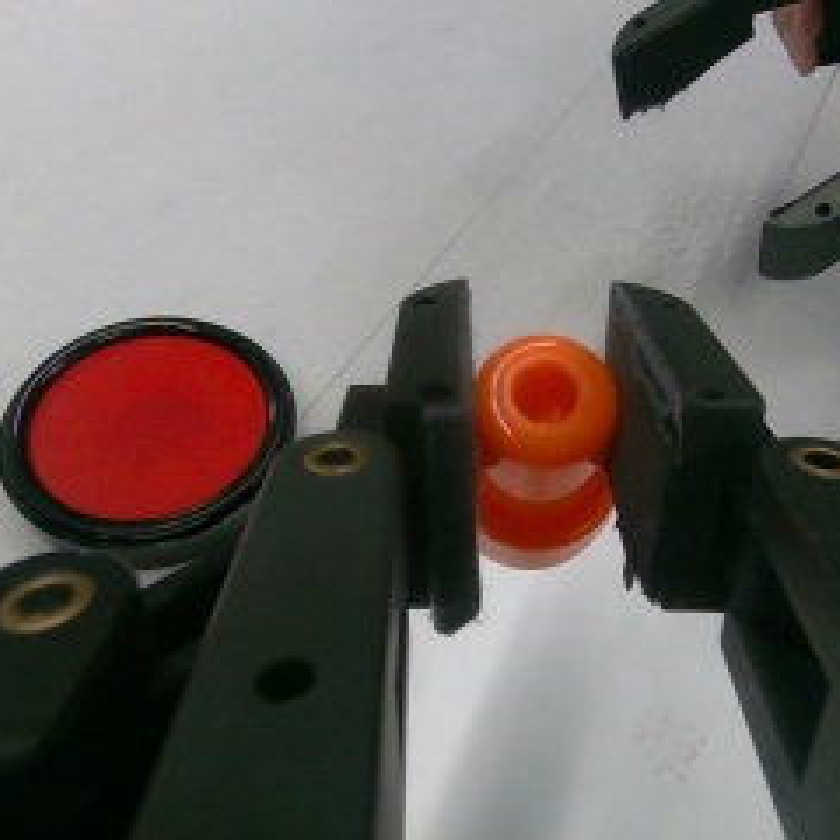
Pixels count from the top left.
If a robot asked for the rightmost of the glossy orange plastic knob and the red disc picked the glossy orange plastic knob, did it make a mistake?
No
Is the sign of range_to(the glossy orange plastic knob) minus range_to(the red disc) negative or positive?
Negative
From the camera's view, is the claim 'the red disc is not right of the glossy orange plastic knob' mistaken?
No
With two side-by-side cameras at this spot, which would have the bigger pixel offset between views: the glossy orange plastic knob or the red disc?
The glossy orange plastic knob
